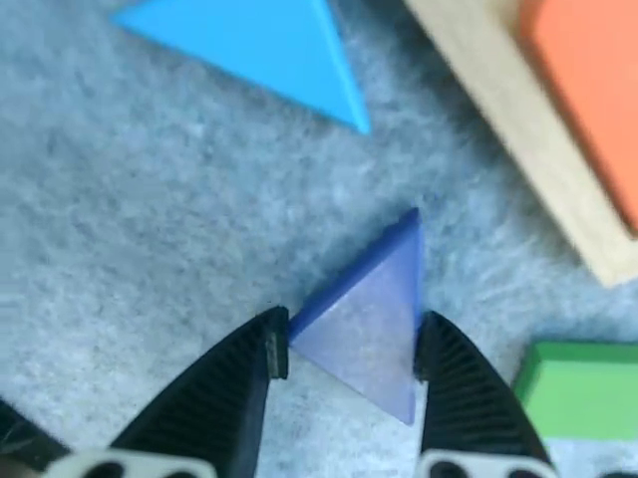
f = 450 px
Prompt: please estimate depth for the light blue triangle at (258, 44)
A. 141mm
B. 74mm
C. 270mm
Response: B. 74mm

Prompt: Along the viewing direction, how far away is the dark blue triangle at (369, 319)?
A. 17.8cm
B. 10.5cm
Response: B. 10.5cm

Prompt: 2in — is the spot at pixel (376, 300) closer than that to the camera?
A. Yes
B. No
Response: B. No

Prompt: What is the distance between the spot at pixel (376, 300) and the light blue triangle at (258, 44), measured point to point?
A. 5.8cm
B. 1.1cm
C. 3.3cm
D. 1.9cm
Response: A. 5.8cm

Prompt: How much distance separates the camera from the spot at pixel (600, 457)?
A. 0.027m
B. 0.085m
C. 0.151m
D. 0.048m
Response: C. 0.151m

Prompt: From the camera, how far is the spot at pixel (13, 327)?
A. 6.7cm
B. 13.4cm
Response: B. 13.4cm

